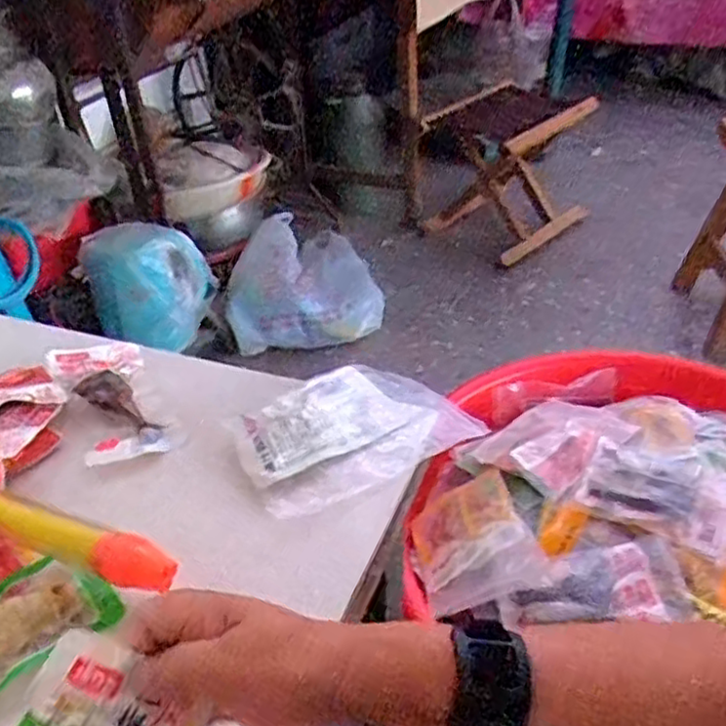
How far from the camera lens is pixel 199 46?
4.656 feet

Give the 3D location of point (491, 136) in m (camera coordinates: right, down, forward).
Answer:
(0.282, -0.499, 1.529)

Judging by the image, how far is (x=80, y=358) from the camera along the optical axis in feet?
2.11

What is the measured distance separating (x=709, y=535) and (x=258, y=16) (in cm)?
125.2

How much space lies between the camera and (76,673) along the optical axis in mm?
296

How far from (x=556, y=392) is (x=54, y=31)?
0.93 m

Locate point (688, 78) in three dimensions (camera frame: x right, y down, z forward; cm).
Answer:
(78.8, -68.9, 168.3)

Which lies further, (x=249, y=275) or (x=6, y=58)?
(x=249, y=275)

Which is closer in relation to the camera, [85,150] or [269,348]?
[85,150]

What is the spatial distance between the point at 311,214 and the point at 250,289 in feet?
1.24

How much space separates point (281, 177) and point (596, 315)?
0.80m

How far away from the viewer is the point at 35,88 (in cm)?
109.3

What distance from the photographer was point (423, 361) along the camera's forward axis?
1.46 metres

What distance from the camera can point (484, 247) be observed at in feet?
5.14

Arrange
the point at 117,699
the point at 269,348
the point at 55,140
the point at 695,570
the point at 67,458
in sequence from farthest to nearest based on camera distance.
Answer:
the point at 269,348 > the point at 55,140 > the point at 695,570 > the point at 67,458 > the point at 117,699

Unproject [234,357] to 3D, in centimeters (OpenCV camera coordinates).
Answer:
(-25.5, -1.1, 138.1)

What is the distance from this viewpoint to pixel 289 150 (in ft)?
5.32

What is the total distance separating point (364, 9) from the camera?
1.42m

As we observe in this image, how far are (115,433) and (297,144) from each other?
1182 millimetres

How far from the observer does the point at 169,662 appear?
30.7cm

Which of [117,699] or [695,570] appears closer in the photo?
[117,699]

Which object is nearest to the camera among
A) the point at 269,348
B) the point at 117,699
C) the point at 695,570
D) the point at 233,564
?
the point at 117,699

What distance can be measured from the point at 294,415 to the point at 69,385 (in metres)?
0.21
